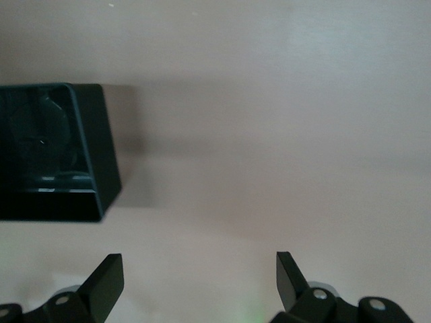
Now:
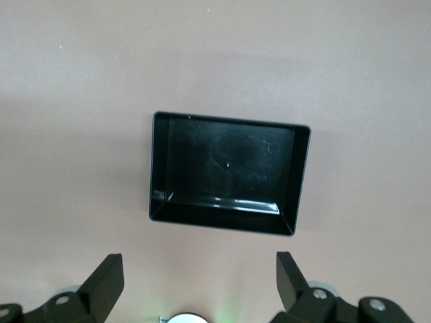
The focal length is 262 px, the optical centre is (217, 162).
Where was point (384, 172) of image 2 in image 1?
out of view
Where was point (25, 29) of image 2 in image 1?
out of view
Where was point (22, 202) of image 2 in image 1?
hidden
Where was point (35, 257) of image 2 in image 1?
hidden
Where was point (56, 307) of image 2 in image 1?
on the gripper
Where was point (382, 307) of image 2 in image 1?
on the gripper
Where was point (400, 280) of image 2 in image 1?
out of view
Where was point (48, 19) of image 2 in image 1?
out of view
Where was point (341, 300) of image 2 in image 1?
on the gripper
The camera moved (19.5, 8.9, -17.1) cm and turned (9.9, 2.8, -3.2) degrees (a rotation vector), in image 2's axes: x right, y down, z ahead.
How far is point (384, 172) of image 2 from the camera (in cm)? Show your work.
In image 1: out of view, so can't triangulate
Depth ≈ 61.7 cm
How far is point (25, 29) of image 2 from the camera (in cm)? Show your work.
In image 1: out of view, so can't triangulate
Depth ≈ 62.3 cm
